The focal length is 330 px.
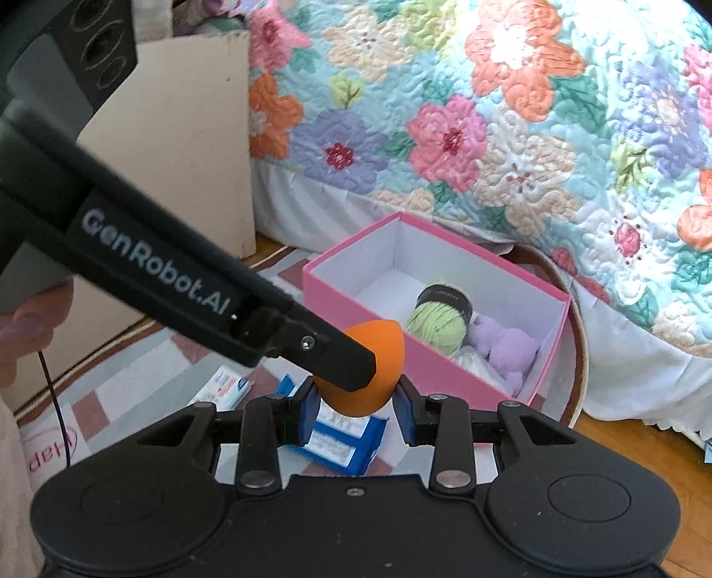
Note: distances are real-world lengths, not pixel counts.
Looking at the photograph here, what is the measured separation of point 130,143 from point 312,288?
0.30 m

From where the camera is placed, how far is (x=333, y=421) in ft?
1.10

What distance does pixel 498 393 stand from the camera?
267 mm

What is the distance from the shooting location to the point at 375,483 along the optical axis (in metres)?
0.06

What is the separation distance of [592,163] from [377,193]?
34.1cm

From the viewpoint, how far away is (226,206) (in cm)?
48.1

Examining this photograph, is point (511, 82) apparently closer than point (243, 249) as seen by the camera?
Yes

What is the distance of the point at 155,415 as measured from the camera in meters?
0.33

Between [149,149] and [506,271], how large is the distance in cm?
49.8

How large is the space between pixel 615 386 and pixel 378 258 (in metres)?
0.41

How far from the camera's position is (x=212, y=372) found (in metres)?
0.39

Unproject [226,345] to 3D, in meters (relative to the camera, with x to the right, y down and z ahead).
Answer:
(-0.025, 0.007, 0.061)

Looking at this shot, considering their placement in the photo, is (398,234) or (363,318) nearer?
(363,318)

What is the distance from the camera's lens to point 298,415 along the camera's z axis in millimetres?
100

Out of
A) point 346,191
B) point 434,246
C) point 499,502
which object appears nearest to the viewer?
point 499,502

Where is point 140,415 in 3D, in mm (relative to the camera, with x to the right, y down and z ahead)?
(-255, 129, 322)

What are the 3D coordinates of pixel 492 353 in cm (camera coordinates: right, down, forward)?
(18.1, 6.0, 40.2)

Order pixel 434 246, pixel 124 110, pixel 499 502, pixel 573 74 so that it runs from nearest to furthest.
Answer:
pixel 499 502, pixel 573 74, pixel 124 110, pixel 434 246

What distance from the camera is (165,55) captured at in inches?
10.43

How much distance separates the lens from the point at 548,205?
1.116ft

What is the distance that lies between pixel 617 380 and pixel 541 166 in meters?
0.30

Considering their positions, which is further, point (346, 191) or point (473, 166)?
point (346, 191)

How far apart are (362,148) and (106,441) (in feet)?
1.82
